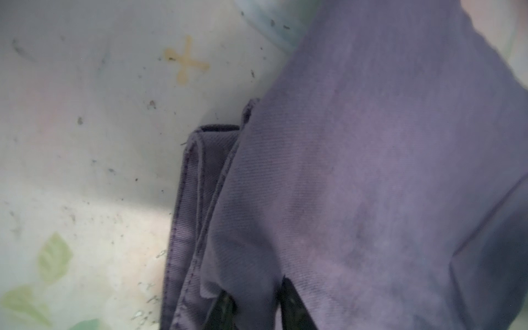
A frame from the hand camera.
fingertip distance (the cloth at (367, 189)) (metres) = 0.081
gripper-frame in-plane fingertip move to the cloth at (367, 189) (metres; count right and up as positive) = (0.067, 0.028)
